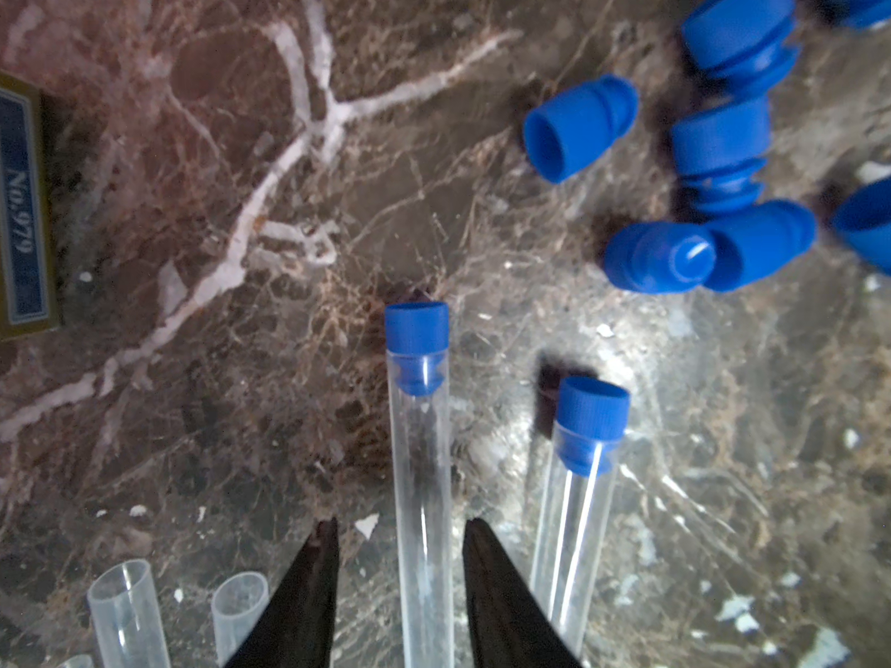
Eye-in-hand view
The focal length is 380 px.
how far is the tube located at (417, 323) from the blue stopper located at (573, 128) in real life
Approximately 49 mm.
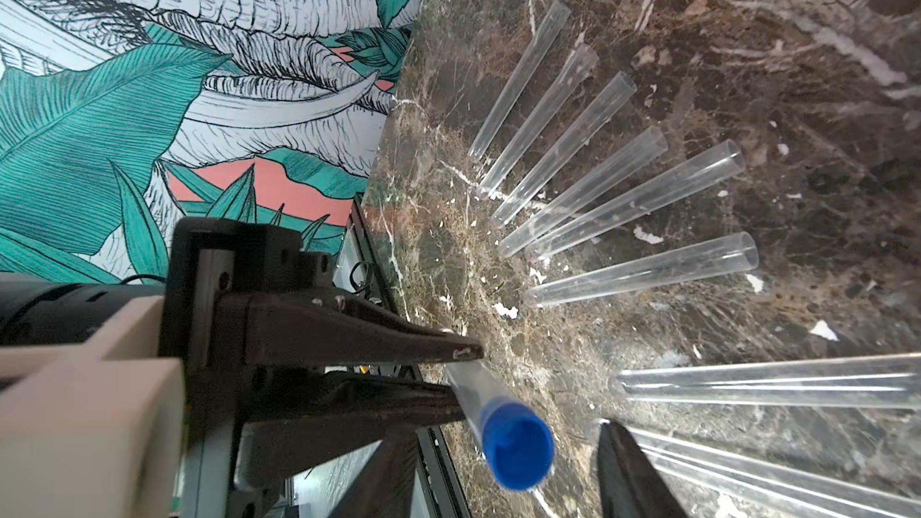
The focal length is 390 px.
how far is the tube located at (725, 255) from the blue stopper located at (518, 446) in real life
Approximately 138 mm.
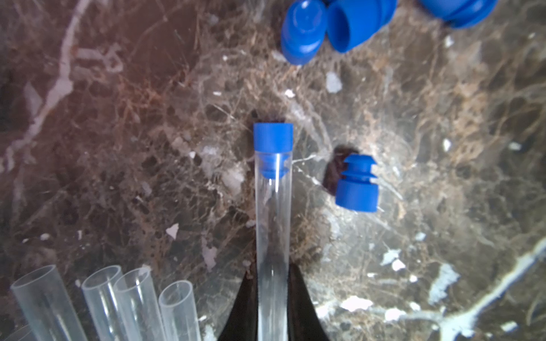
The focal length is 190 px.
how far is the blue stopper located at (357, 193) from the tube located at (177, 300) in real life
Approximately 106 mm.
